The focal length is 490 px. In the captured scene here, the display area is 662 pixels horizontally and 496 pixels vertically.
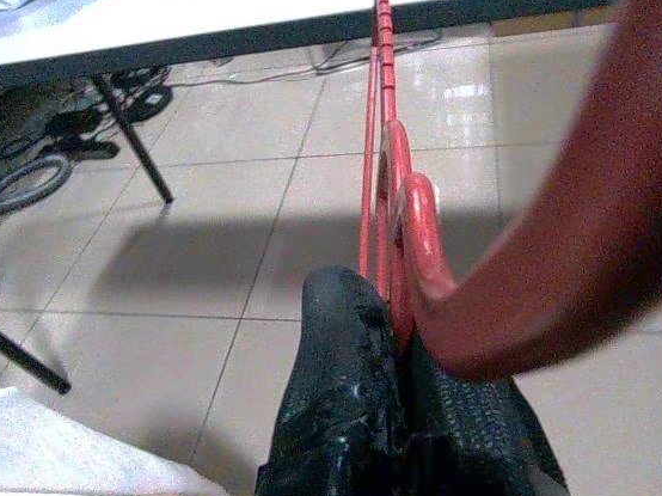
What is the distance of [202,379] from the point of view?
98.4 centimetres

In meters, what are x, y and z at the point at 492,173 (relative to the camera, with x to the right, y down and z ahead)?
(0.386, -0.176, 1.150)

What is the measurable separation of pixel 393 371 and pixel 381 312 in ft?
0.037

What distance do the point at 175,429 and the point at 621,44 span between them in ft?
3.301

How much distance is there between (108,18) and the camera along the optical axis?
369mm

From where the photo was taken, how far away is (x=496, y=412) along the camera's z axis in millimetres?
60

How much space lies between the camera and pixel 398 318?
8.1 centimetres

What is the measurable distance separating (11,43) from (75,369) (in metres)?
0.867

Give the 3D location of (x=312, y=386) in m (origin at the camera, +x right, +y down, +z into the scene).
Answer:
(-0.002, 0.018, 0.063)

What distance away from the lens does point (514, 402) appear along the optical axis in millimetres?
62

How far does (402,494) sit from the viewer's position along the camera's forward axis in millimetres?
61

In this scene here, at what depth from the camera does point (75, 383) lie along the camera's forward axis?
105.3 cm

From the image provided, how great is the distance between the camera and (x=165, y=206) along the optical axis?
4.489ft

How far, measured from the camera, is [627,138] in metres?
0.041

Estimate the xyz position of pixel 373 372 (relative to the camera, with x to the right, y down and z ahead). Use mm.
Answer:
(6, 16, 64)
